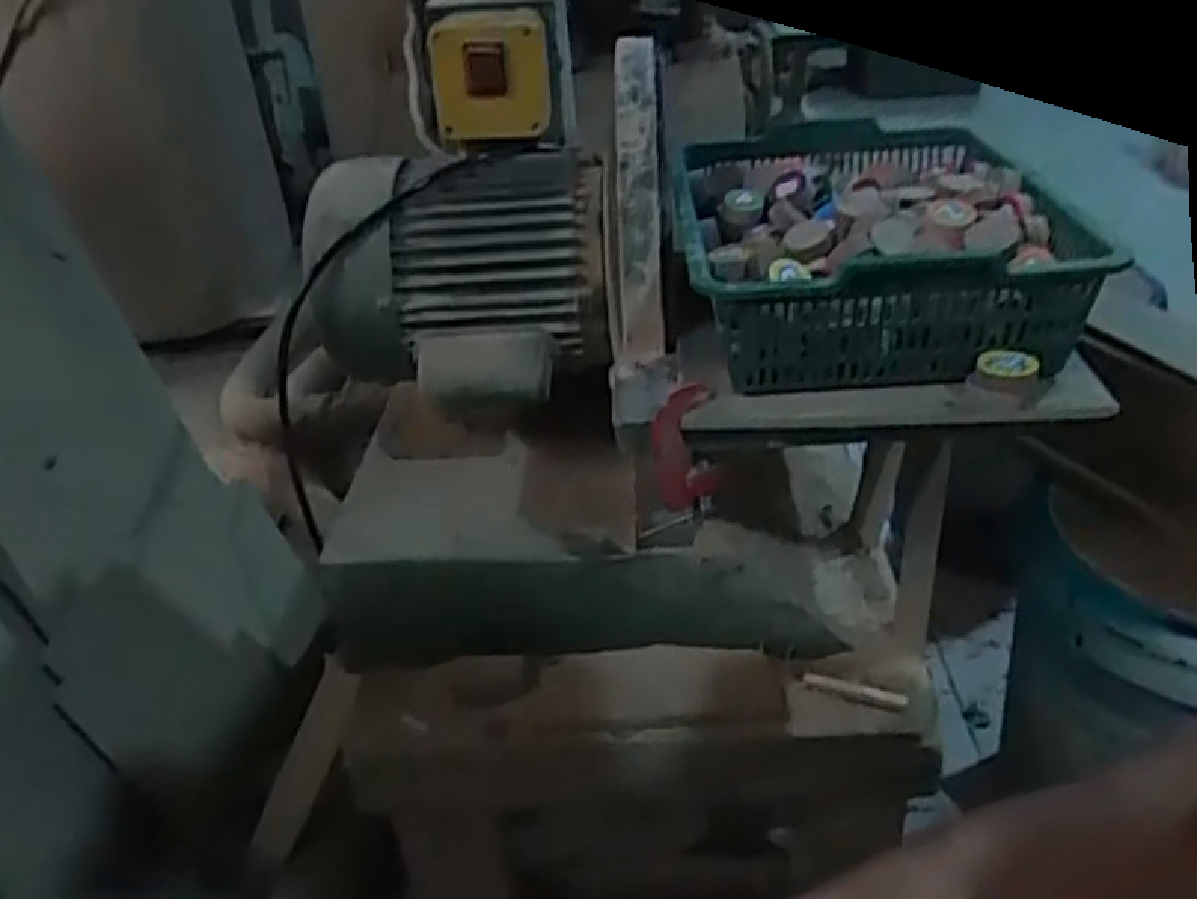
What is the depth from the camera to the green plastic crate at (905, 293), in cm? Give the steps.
Edges: (690, 284), (1132, 261)
Physical size across the line of sight ≈ 29.5 cm
Size in the image = √((1132 − 690)² + (284 − 261)²) = 443 px
Focal length ≈ 1000 px
Depth = focal length × physical size ÷ size in the image = 1000 × 29.5 ÷ 443 = 66.6 cm
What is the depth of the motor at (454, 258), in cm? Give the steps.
Edges: (303, 270), (603, 270)
Physical size across the line of sight ≈ 23.0 cm
Size in the image = 603 − 303 = 300 px
Depth = focal length × physical size ÷ size in the image = 1000 × 23.0 ÷ 300 = 76.7 cm
